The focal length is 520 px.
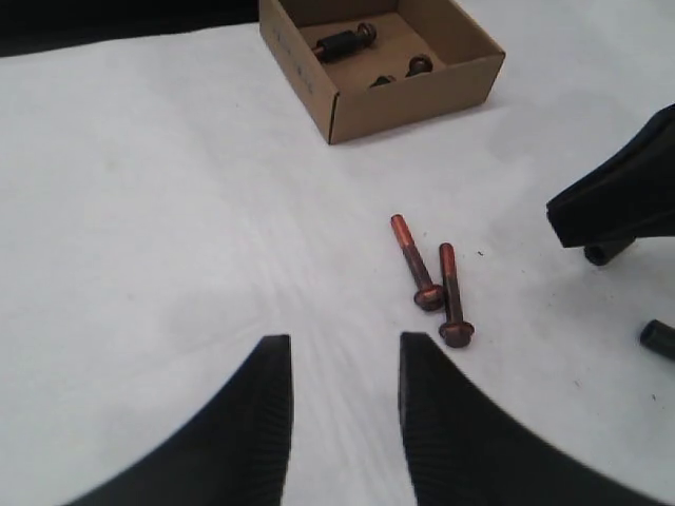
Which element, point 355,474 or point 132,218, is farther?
point 132,218

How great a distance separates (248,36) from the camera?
0.466 meters

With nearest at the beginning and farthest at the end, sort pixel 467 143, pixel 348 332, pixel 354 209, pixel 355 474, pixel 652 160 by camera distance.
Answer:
pixel 652 160 < pixel 355 474 < pixel 348 332 < pixel 354 209 < pixel 467 143

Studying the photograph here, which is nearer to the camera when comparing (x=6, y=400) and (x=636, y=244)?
(x=6, y=400)

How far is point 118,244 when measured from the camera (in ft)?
1.056

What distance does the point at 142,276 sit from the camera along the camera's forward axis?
311 millimetres

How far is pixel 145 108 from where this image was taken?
39.6 cm

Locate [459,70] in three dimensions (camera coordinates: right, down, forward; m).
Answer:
(0.091, -0.120, 0.392)

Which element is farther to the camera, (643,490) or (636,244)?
(636,244)

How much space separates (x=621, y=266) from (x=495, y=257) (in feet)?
0.292

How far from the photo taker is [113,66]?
0.421 meters

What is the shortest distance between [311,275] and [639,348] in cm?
20.6

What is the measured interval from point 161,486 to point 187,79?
0.402m

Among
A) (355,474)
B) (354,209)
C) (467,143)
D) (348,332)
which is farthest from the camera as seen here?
(467,143)

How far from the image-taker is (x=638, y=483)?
27.3 cm

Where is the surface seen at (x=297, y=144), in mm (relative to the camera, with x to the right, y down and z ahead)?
(-30, -65, 392)

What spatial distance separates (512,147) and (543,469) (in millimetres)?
385

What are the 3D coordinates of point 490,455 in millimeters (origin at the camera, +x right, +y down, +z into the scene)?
(20, 30, 70)

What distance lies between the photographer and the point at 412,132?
41.6cm

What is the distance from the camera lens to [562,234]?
0.847ft

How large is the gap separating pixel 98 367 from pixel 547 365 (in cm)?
25.1

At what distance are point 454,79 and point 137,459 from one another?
1.068ft

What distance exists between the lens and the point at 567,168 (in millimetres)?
413
